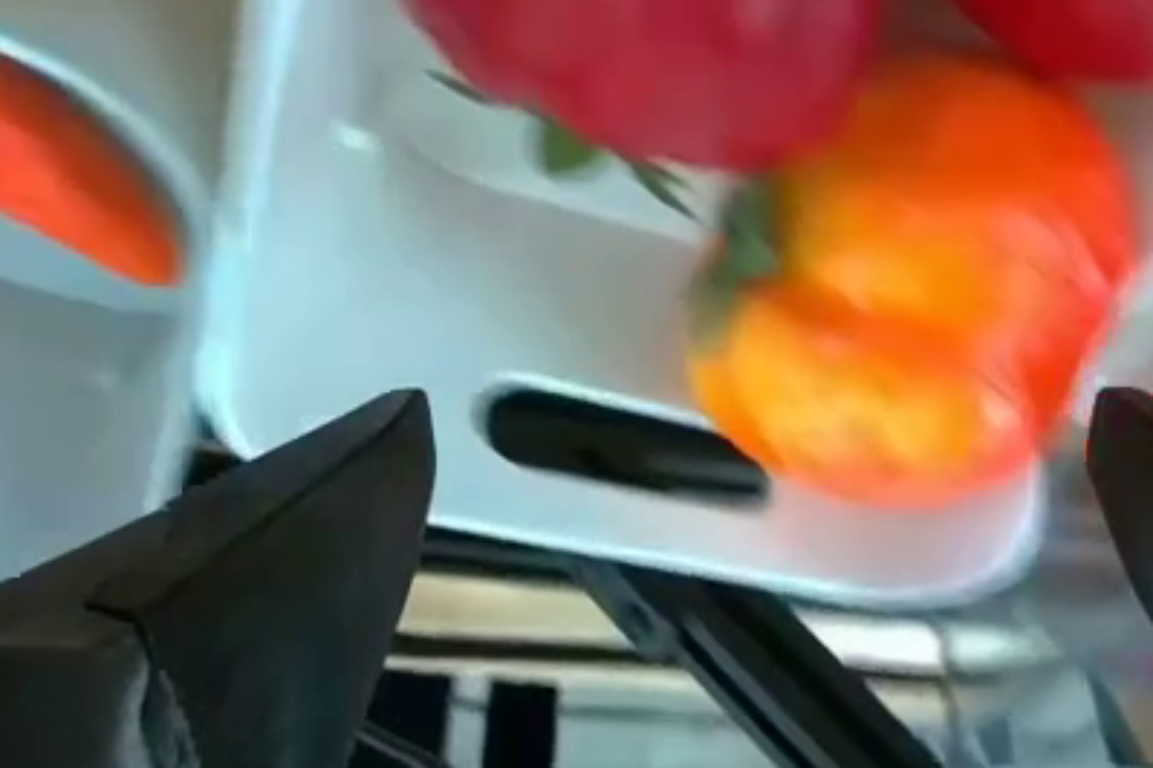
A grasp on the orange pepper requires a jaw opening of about 5.5 cm.
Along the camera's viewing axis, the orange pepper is 14.0 cm out.
